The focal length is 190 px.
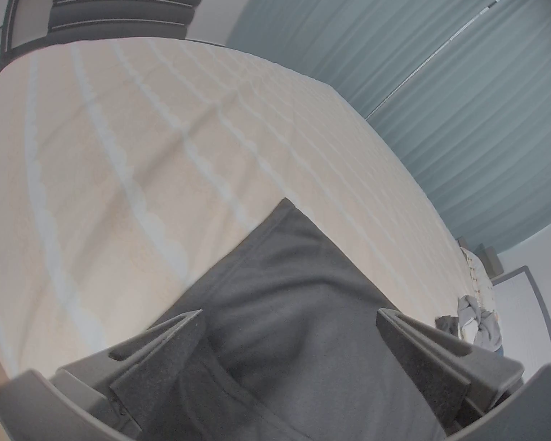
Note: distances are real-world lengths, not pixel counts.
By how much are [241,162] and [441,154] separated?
152.2 cm

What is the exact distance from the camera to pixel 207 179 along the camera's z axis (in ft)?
0.591

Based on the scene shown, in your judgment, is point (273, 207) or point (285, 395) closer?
point (285, 395)

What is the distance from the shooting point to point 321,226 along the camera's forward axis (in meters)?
0.238

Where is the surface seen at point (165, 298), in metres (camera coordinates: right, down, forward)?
(-0.076, 0.053, 0.112)

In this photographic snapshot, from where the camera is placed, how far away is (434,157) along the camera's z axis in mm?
1047

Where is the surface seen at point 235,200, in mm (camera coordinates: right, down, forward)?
(-40, -20, 186)

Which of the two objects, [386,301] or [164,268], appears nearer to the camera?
[164,268]

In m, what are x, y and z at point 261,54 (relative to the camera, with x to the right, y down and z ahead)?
(-0.162, -1.559, 1.412)

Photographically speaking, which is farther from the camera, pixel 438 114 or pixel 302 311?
pixel 438 114

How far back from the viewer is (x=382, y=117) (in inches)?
44.83

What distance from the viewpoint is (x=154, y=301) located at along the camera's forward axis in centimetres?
10.8

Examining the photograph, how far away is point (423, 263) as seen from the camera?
1.278 ft

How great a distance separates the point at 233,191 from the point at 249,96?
25.2 cm

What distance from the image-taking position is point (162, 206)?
14.3 cm

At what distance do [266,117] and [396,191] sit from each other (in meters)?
0.487

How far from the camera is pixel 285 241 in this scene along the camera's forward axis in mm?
186

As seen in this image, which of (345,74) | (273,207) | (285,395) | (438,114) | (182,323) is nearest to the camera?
(182,323)

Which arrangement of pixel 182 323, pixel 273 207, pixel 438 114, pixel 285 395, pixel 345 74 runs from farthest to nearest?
pixel 345 74 > pixel 438 114 > pixel 273 207 > pixel 285 395 > pixel 182 323

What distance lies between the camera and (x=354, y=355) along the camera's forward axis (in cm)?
15.7

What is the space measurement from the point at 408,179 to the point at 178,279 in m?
1.075

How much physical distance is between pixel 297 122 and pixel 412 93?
124.7 centimetres

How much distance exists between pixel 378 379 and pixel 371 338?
51 millimetres
